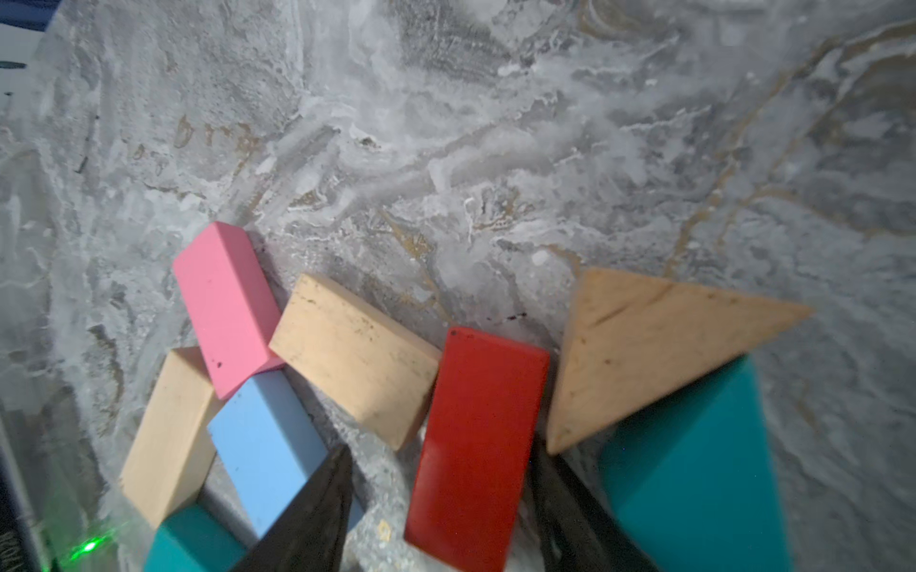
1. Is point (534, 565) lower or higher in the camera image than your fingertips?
Point (534, 565) is lower in the camera image.
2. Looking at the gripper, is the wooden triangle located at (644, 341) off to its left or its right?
It's right for the wooden triangle located at (644, 341).
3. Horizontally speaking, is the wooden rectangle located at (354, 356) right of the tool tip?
No.
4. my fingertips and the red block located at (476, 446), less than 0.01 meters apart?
No.
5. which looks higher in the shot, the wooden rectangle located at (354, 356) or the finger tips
The wooden rectangle located at (354, 356) is higher in the shot.
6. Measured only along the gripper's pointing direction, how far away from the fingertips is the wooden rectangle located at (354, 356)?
About 1.2 centimeters.
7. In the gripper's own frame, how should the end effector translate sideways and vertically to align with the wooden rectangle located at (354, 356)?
You'd move 2.7 centimeters to the left and 2.7 centimeters up.
